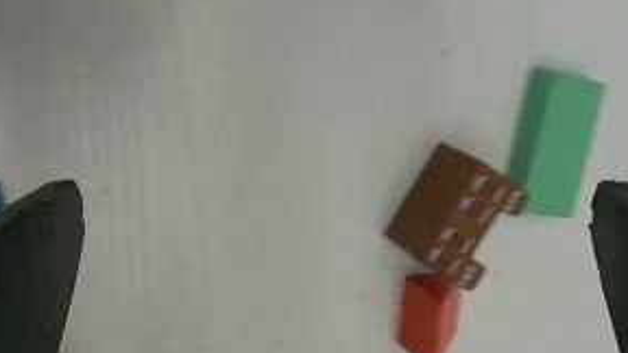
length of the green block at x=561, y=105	5.8 cm
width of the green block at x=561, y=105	3.0 cm
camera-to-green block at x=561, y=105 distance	34.4 cm
